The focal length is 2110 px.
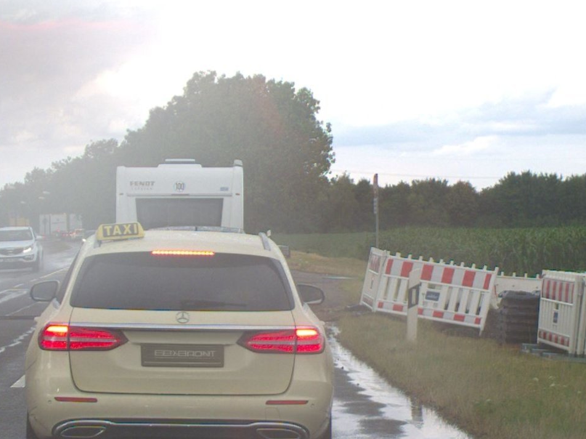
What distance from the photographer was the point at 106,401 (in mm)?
11644

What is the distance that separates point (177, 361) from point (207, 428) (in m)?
0.40

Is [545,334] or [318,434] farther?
[545,334]

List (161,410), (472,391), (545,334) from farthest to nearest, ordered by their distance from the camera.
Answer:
(545,334), (472,391), (161,410)

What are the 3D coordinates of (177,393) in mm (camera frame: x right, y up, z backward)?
(-642, -958, -11676)

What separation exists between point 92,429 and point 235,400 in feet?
2.65

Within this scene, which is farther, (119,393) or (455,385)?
(455,385)

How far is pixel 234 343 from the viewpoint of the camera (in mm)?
11749

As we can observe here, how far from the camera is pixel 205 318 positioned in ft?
38.6

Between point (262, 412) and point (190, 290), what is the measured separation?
78 centimetres

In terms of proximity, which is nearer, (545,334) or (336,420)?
(336,420)

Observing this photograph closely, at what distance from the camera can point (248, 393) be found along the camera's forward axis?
11.7 meters

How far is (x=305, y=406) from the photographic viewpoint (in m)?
11.7

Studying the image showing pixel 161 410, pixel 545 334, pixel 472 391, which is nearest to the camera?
pixel 161 410

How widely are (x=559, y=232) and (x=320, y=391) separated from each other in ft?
189

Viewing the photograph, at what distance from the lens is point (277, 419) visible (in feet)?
38.2

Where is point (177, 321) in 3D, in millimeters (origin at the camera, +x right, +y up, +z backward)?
(-641, -563, -11720)

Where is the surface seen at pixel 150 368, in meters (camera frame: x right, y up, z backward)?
(-0.79, -0.82, -11.70)

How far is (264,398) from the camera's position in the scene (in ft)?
38.4

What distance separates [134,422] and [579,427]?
3.77 m

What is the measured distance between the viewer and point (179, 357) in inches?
458

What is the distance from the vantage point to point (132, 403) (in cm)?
1157

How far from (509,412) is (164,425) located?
15.2 ft
